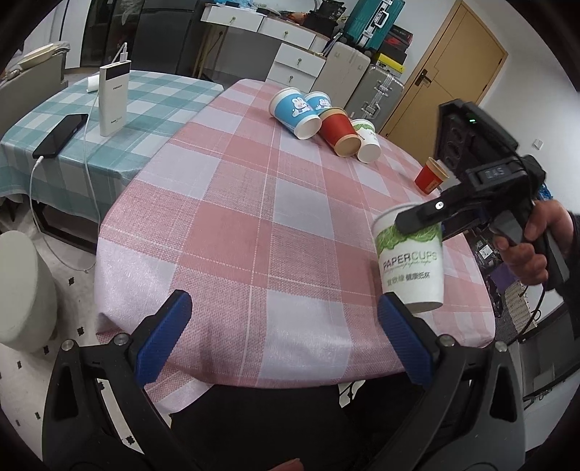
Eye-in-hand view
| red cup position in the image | <431, 175> |
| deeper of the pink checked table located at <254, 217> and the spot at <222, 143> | spot at <222, 143> |
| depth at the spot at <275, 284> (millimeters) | 183 |
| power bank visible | yes |
